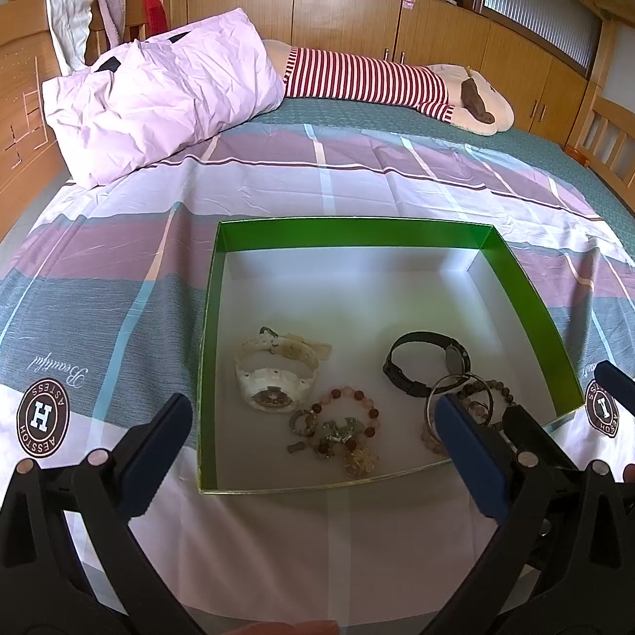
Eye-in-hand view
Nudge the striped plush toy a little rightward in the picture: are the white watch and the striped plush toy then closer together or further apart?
further apart
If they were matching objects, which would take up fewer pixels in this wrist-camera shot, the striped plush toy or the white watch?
the striped plush toy
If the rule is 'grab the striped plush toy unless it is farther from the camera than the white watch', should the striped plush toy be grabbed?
no
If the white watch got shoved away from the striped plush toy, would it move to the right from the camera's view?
no
